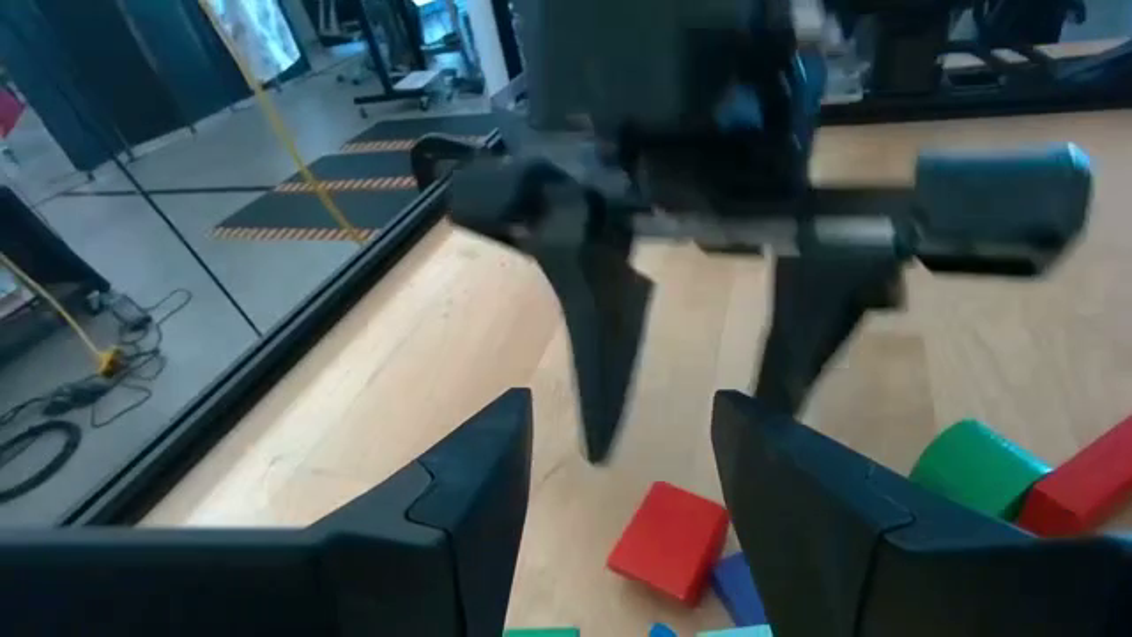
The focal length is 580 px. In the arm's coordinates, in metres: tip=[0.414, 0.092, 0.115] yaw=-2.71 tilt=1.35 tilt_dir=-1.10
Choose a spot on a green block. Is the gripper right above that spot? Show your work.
Green block: pixel (973, 468)
Spot straight below the gripper: below the image
Gap right in the image: about 0.115 m
Gap up in the image: about 0.059 m
Image right, in the arm's axes = (cos(yaw), sin(yaw)) = (cos(-2.71), sin(-2.71)) = (-0.908, -0.418)
Image up, in the arm's axes = (-sin(yaw), cos(yaw)) = (0.418, -0.908)
Move = gap right * image right + gap up * image up = 0.115 * (-0.908, -0.418) + 0.059 * (0.418, -0.908) = (-0.080, -0.102) m
Target = tip + move = (0.414, 0.092) + (-0.080, -0.102) = (0.334, -0.010) m
Length of the move = sqrt((-0.080)^2 + (-0.102)^2) = 0.130 m
Lined up (within 0.02 m)? 0.130 >= 0.02, so no
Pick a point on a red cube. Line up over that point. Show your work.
Red cube: pixel (669, 545)
Spot straight below the gripper: below the image
Gap right in the image: about 0.007 m
Gap up in the image: about 0.041 m
Image right, in the arm's axes = (cos(yaw), sin(yaw)) = (cos(-2.71), sin(-2.71)) = (-0.908, -0.418)
Image up, in the arm's axes = (-sin(yaw), cos(yaw)) = (0.418, -0.908)
Move = gap right * image right + gap up * image up = 0.007 * (-0.908, -0.418) + 0.041 * (0.418, -0.908) = (0.011, -0.040) m
Target = tip + move = (0.414, 0.092) + (0.011, -0.040) = (0.425, 0.052) m
Length of the move = sqrt(0.011^2 + (-0.040)^2) = 0.041 m
Lined up before the move (within 0.02 m)? 0.041 >= 0.02, so no
